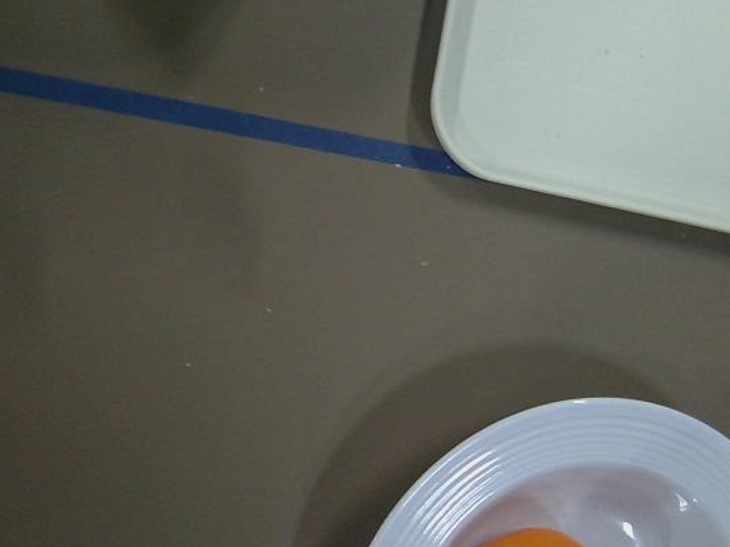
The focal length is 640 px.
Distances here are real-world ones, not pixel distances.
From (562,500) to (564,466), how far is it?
0.023 m

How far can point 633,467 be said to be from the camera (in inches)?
11.25

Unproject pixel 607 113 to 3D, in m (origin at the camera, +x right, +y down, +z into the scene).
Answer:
(0.114, -0.075, 0.305)

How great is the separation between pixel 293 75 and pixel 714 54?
0.206 m

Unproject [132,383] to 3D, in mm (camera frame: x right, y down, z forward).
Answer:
(-97, 46, 267)

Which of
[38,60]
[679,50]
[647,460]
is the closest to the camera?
[38,60]

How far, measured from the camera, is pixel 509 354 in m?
0.301

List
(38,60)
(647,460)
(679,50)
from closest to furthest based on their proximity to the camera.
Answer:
(38,60) → (647,460) → (679,50)

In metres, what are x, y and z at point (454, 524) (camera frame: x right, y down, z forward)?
(0.036, 0.103, 0.264)

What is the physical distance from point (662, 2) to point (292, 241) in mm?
212

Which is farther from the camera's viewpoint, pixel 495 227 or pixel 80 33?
pixel 495 227

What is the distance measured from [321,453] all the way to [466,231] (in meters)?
0.119

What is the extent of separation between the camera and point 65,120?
0.260m

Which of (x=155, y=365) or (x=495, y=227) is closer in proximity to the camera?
(x=155, y=365)

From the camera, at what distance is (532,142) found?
29.7cm

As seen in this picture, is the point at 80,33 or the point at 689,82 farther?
the point at 689,82

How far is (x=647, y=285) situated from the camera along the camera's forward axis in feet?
1.030

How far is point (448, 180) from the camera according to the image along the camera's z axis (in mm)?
293

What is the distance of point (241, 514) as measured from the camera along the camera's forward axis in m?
0.276

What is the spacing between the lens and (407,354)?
291mm

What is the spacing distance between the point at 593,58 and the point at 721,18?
0.072 metres

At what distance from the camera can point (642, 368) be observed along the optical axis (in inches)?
12.38

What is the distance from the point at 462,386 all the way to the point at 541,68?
0.151m
